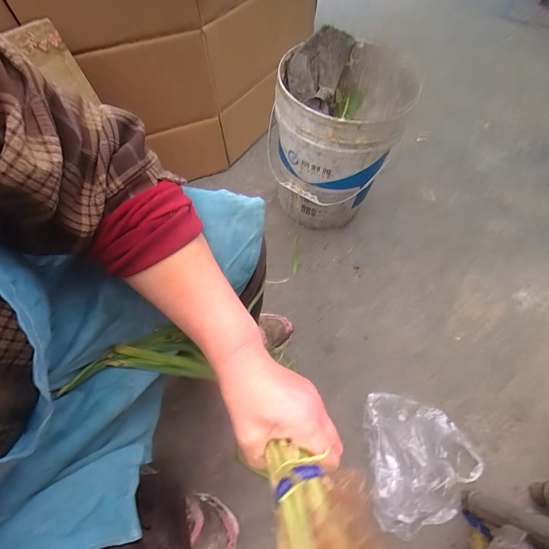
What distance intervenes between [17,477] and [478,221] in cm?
114.0

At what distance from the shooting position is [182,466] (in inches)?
24.14

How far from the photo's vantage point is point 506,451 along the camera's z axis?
0.654m

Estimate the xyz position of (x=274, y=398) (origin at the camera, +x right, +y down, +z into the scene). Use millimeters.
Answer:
(0, 100, 239)

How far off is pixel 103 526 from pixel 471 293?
901mm

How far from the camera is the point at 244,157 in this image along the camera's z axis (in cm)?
106.9

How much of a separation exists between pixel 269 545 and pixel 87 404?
493mm

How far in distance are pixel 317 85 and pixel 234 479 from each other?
0.905 metres

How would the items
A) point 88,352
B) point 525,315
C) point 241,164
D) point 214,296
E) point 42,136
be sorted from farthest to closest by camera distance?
point 241,164, point 525,315, point 88,352, point 214,296, point 42,136

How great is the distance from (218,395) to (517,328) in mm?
778

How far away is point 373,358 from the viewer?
726 mm

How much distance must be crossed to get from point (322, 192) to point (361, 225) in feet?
0.642

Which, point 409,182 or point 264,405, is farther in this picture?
point 409,182

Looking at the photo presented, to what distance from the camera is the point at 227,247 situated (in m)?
0.317

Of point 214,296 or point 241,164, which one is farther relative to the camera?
point 241,164

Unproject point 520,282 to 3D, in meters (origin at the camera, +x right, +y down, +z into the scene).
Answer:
(0.693, 0.024, 0.835)

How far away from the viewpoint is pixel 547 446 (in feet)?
2.181

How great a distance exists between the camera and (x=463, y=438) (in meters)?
0.645

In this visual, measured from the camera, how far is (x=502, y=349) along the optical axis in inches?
29.51

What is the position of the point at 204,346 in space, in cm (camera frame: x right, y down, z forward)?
(-6.1, 6.3, 25.7)

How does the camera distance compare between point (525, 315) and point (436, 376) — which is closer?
point (436, 376)

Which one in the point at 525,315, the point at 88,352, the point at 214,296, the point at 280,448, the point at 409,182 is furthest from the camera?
the point at 409,182

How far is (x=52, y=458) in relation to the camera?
10.12 inches
